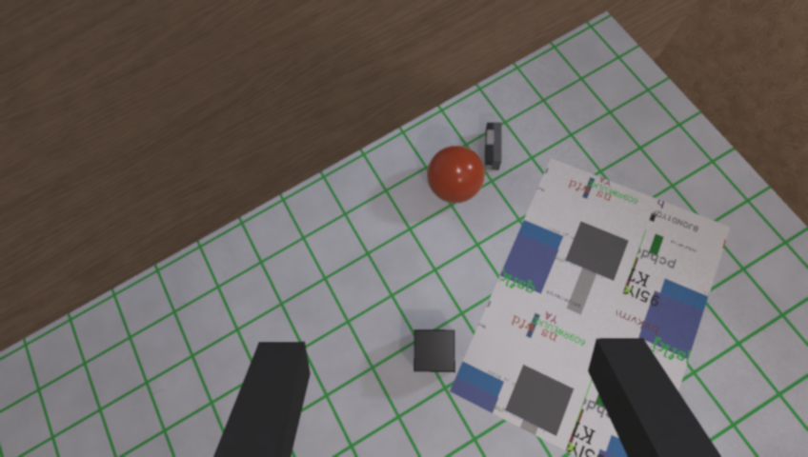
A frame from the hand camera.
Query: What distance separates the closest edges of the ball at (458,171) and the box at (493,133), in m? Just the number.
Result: 0.01
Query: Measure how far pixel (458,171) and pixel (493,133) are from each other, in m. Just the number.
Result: 0.09
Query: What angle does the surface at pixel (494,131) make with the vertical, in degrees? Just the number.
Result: 90
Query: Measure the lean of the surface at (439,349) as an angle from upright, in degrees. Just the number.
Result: 90
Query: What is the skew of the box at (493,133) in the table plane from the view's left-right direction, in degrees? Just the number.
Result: 86
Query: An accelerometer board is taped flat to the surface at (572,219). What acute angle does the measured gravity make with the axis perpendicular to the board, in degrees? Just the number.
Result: 0
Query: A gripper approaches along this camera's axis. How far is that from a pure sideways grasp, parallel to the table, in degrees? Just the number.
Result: 73
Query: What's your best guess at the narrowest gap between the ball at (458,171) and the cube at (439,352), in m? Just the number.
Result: 0.14
